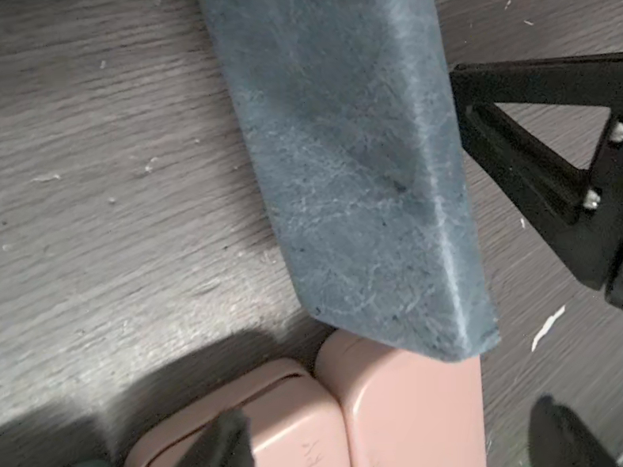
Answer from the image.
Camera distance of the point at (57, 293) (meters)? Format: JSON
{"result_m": 0.168}

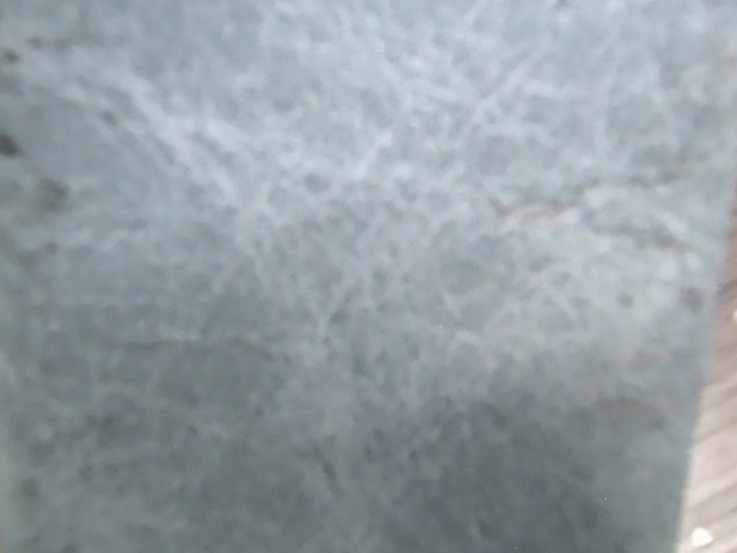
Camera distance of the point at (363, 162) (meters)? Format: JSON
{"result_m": 0.058}

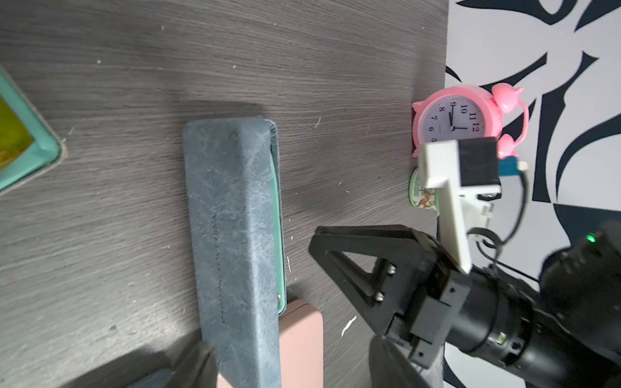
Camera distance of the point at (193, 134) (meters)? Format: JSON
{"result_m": 0.170}

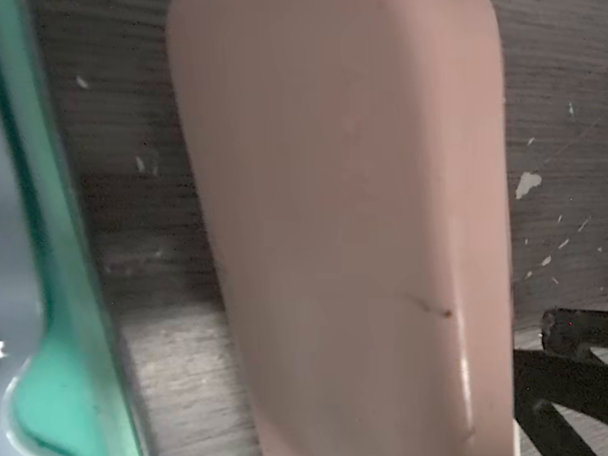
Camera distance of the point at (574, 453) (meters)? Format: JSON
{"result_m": 0.120}

